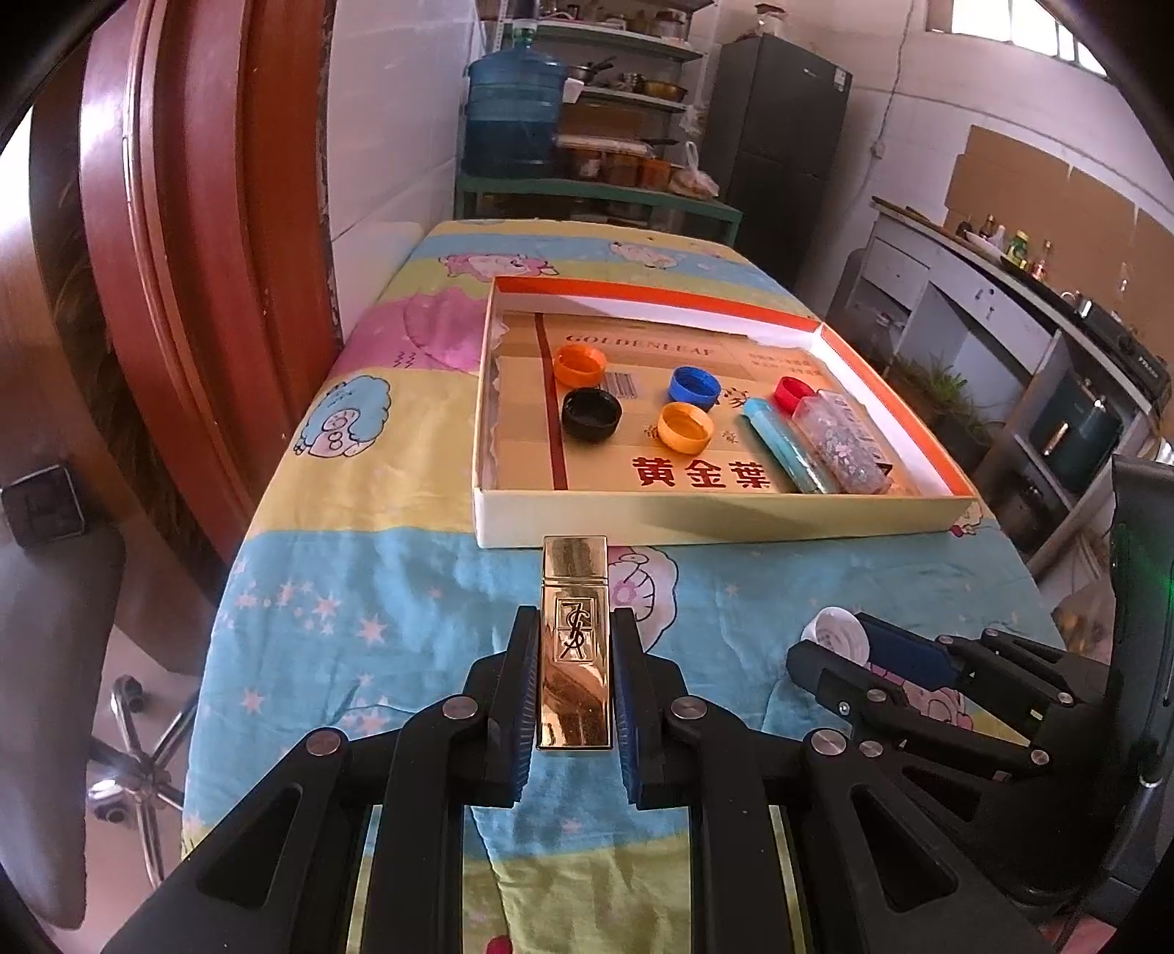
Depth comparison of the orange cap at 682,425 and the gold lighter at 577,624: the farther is the orange cap.
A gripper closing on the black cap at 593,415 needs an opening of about 3 cm.
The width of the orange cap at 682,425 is 3 cm.
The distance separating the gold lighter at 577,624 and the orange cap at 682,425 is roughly 16 cm.
